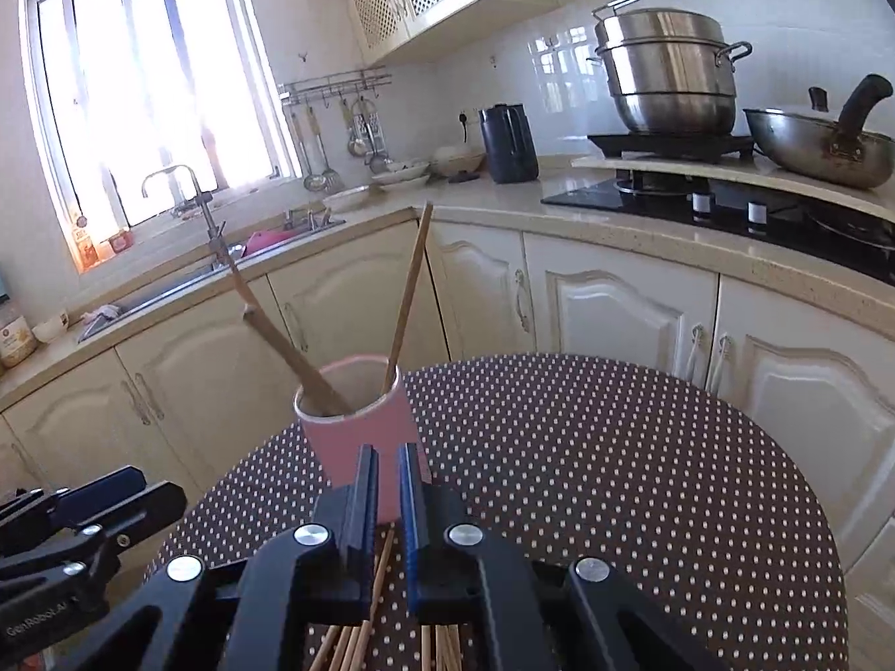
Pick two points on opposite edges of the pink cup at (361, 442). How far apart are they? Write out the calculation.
True size ≈ 7.3 cm
Edge pixels: (319, 461), (413, 420)
Size in the image = √((413 - 319)² + (461 - 420)²) = 103 px
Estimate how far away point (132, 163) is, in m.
1.205
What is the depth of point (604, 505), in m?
0.255
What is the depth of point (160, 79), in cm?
112.7
